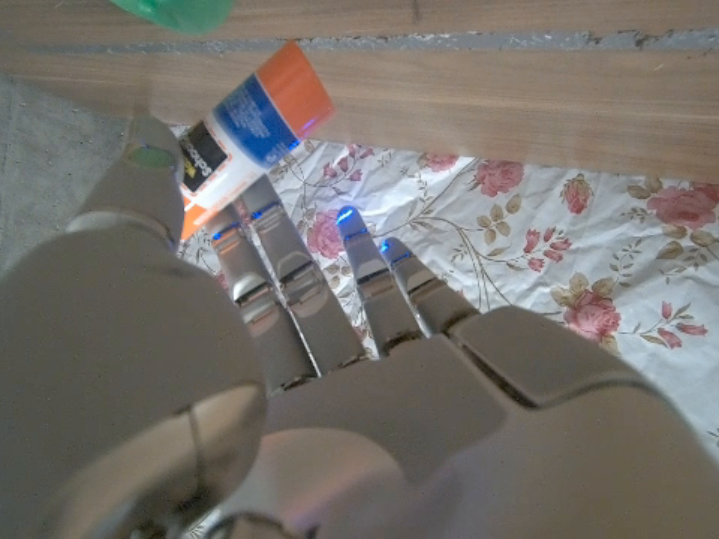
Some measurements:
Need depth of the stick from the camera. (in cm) approx. 11.0 cm
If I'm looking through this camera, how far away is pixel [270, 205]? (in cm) approx. 13.8 cm
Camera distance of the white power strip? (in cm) white power strip not visible
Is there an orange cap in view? yep
